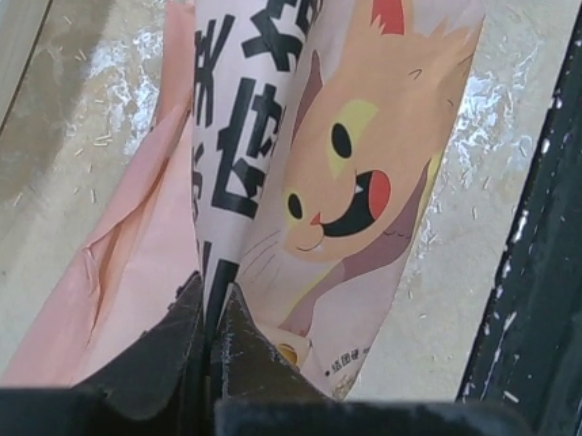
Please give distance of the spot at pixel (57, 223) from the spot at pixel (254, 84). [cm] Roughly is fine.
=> A straight line from the spot at pixel (57, 223) to the spot at pixel (254, 84) would be 21 cm long.
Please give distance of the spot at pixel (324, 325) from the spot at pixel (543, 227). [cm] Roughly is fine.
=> A straight line from the spot at pixel (324, 325) to the spot at pixel (543, 227) would be 16 cm long.
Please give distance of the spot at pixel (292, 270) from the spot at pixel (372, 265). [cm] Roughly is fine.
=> A straight line from the spot at pixel (292, 270) to the spot at pixel (372, 265) would be 4 cm long.
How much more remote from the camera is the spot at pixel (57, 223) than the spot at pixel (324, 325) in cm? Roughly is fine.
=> The spot at pixel (57, 223) is more remote from the camera than the spot at pixel (324, 325) by 9 cm.
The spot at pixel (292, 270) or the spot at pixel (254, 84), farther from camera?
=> Out of the spot at pixel (292, 270) and the spot at pixel (254, 84), the one further from the camera is the spot at pixel (292, 270).
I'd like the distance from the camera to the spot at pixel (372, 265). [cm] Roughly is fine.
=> The spot at pixel (372, 265) is at a depth of 19 cm.
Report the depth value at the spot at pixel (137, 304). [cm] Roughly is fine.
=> From the look of it, the spot at pixel (137, 304) is 16 cm from the camera.
